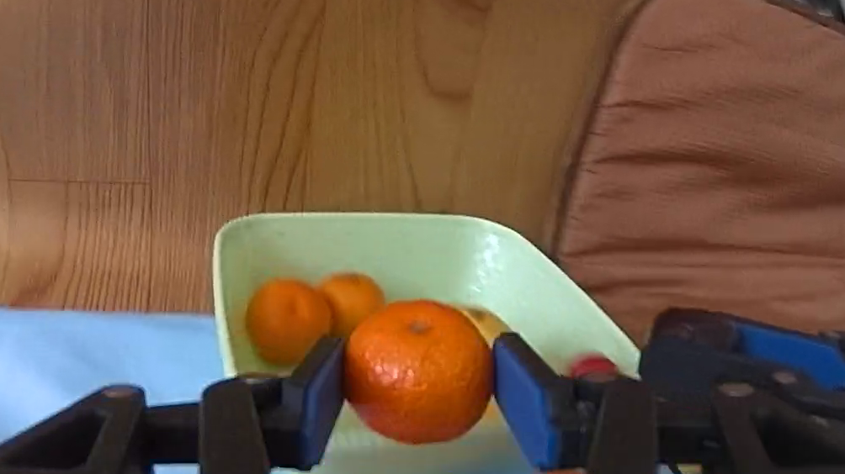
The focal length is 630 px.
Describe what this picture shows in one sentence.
A gripper holds an orange citrus fruit over a pale green container with more fruit in it, with a wooden surface, a light blue cloth and brown fabric around it.
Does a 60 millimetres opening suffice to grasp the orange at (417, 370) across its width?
yes
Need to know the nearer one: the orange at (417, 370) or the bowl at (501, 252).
the orange
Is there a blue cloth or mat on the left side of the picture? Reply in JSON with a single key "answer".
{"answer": "yes"}
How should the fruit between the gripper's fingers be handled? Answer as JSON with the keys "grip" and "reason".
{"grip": "Hold it gently but securely on opposite sides and lower it before letting go", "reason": "It is round and can roll, and squeezing or dropping it could bruise it"}
